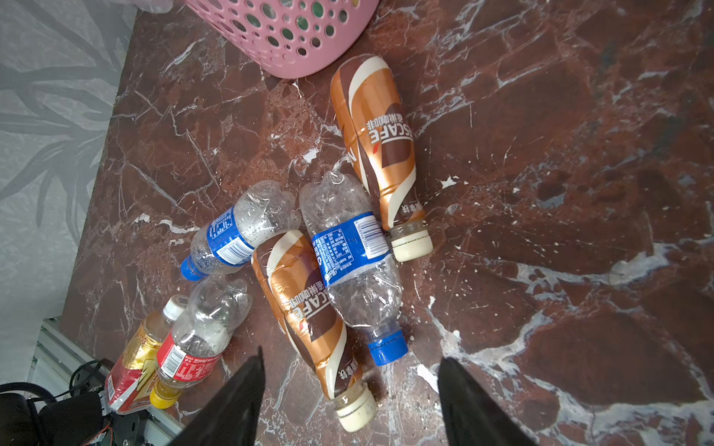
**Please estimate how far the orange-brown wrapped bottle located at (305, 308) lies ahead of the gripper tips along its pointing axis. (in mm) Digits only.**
94

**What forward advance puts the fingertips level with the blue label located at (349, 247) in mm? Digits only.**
118

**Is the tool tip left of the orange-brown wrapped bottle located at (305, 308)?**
no

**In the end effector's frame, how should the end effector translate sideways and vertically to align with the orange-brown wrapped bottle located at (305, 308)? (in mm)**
32 to the left, 62 down

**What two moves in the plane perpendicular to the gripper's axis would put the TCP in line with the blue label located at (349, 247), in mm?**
4 to the right, 23 down

